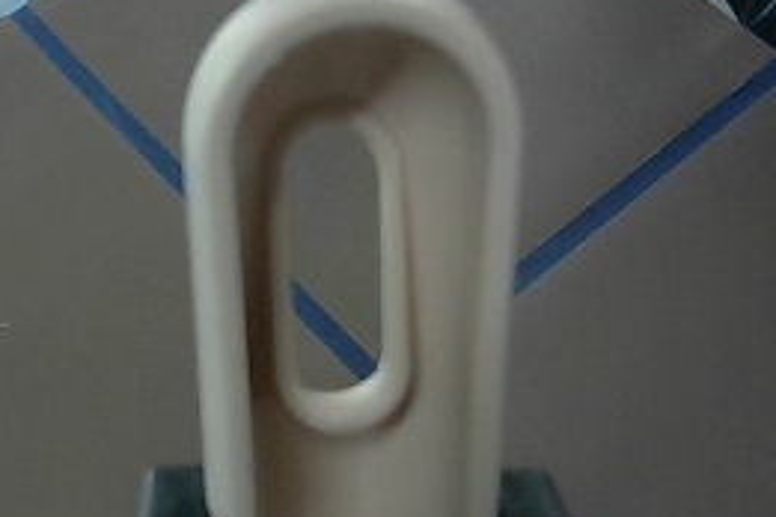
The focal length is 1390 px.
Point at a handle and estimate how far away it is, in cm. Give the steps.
Pixel: (352, 497)
Opposite edges: (206, 439), (498, 439)
Size in pixels = 498 − 206 = 292 px
Real size ≈ 2.9 cm
Distance = focal length × real size / size in pixels = 1390 × 2.9 / 292 = 13.8 cm
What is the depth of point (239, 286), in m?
0.133
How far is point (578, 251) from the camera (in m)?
0.548
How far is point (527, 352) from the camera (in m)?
0.526
